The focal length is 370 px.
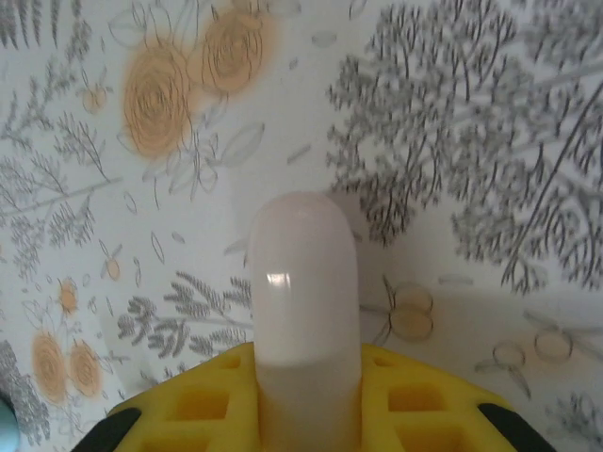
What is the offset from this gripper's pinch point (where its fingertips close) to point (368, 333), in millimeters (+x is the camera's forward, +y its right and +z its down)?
(8, 17, -6)

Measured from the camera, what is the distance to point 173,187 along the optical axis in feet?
0.46

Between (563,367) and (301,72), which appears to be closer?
(563,367)

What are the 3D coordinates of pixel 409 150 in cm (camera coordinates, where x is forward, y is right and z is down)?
(9.1, 2.6, -1.9)

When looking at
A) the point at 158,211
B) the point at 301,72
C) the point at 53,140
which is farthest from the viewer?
the point at 53,140

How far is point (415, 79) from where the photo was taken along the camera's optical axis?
8.9cm

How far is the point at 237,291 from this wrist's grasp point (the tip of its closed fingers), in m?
0.04

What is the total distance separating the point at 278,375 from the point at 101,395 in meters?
0.16

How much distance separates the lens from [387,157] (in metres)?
0.09

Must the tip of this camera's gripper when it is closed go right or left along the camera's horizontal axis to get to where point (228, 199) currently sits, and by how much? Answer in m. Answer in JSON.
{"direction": "left", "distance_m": 0.027}

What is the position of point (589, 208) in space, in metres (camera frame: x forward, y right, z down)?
(0.073, 0.057, -0.003)

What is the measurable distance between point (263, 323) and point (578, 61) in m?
0.08

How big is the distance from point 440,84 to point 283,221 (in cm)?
5.2

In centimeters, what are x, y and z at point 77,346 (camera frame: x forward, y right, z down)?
(19.0, -11.8, 6.3)

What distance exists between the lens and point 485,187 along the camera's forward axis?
8.2 centimetres

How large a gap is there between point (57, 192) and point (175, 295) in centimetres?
10.0

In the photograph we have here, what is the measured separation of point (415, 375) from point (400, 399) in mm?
11

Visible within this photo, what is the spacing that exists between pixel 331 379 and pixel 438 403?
2.4 centimetres

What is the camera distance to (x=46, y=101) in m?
0.19

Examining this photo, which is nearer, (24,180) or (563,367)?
(563,367)

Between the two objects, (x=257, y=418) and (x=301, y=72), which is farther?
(x=301, y=72)

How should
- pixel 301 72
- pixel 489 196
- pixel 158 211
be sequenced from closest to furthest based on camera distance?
pixel 489 196 < pixel 301 72 < pixel 158 211

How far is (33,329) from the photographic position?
21.7 cm

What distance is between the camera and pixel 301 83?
106 mm

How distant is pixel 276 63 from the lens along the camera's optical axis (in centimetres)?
11.0

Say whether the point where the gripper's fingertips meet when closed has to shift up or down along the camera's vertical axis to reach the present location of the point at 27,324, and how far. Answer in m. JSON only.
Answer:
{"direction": "down", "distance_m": 0.024}

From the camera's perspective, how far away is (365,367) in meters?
0.08
